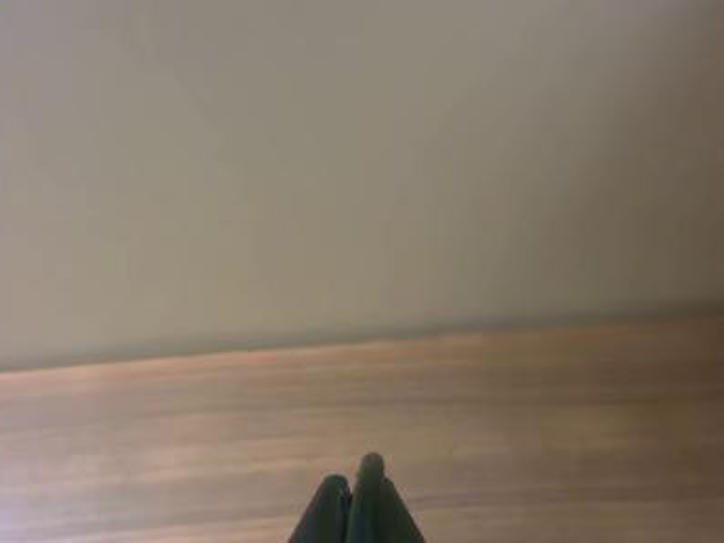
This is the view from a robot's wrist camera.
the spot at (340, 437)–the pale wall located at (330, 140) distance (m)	0.310
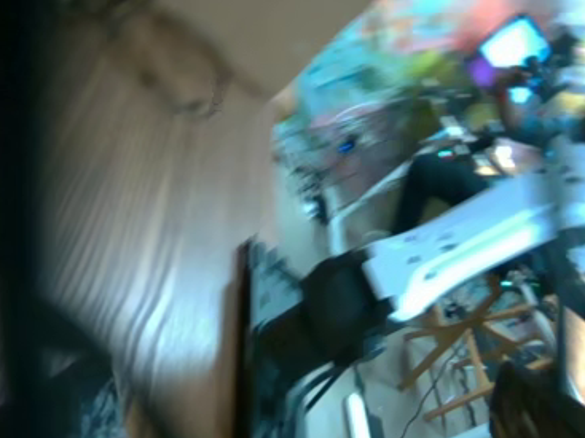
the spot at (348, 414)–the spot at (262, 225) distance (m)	1.500
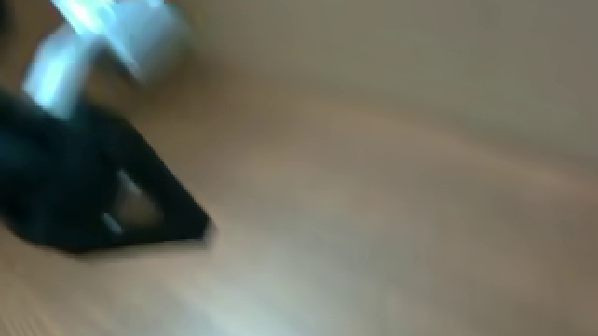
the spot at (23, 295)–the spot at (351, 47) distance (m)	0.533
